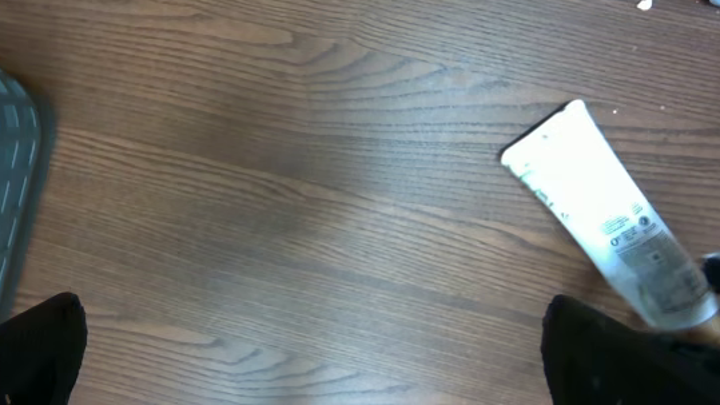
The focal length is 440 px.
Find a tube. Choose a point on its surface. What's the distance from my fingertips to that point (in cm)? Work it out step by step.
Where the fingertips would meet: pixel (304, 319), depth ≈ 9.5 cm
Tube: pixel (563, 159), depth ≈ 36.7 cm
Forward = object depth - fingertip depth = 36.7 - 9.5 = 27.2 cm
Right of the fingertips ≈ 21.7 cm
Down from the fingertips ≈ -3.9 cm
Distance = √(forward² + right² + down²) = √(27.2² + 21.7² + (-3.9)²) = 35.0 cm
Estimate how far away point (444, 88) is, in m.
0.37
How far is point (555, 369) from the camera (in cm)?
8.6
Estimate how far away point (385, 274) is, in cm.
38.8
